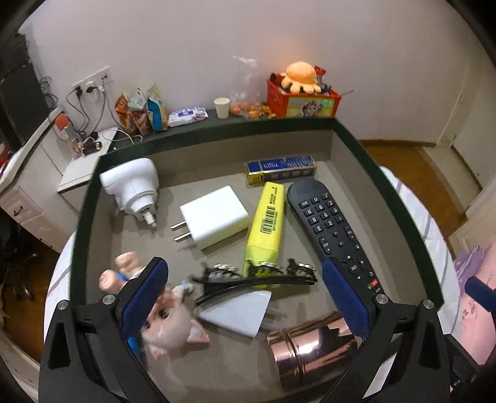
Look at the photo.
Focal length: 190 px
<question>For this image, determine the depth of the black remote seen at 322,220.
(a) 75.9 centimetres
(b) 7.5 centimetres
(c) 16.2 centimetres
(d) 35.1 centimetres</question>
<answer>(c) 16.2 centimetres</answer>
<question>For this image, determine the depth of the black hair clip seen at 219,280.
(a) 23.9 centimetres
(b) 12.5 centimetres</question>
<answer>(b) 12.5 centimetres</answer>
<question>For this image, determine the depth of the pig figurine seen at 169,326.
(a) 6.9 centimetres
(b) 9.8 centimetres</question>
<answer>(b) 9.8 centimetres</answer>
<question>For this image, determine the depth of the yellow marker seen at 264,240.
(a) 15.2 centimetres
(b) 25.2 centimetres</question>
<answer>(a) 15.2 centimetres</answer>
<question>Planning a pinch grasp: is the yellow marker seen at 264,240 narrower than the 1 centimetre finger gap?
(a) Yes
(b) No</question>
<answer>(b) No</answer>
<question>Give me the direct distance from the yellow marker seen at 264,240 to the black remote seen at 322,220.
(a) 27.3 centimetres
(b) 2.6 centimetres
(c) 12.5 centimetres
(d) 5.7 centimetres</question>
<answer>(d) 5.7 centimetres</answer>
